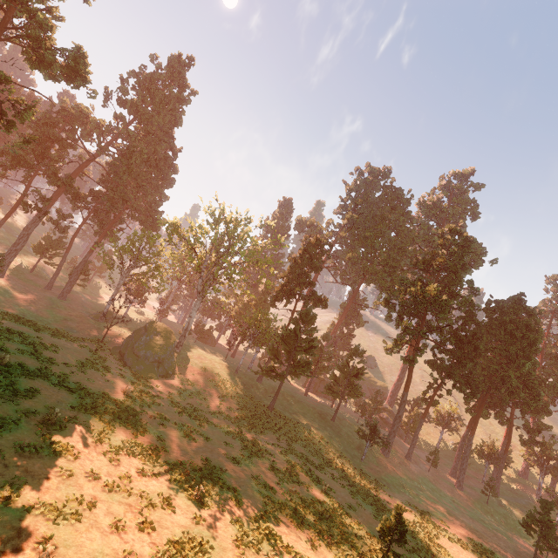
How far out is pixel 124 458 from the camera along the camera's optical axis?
51.2 ft

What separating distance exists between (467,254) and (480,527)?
34613mm

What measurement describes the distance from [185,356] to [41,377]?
19.9m

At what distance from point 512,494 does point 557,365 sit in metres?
24.6

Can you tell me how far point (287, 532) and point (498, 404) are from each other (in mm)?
45808

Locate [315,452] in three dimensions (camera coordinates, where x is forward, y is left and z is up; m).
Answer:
(30.78, -3.99, -19.19)

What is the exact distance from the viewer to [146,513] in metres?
12.7

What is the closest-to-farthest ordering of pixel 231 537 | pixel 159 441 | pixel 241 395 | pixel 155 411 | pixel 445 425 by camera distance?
pixel 231 537
pixel 159 441
pixel 155 411
pixel 241 395
pixel 445 425

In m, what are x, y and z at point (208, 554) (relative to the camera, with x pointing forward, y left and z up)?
(12.11, 3.05, -11.98)

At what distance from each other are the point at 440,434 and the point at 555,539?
24.6 meters

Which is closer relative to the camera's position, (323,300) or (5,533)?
(5,533)

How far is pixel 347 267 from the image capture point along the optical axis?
215ft

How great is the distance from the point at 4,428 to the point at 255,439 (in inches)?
773

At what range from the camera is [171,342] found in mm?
34531

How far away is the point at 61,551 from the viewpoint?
30.7ft

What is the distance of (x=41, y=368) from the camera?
65.2 ft

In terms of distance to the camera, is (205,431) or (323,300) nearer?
(205,431)

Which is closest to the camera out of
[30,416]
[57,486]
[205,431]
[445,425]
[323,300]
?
[57,486]

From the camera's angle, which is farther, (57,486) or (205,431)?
(205,431)

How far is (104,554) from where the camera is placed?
9930mm

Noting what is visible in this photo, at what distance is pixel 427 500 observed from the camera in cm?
3128

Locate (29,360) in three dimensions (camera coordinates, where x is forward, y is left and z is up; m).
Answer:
(20.22, 18.10, -5.91)

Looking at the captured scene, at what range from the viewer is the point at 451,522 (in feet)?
91.8
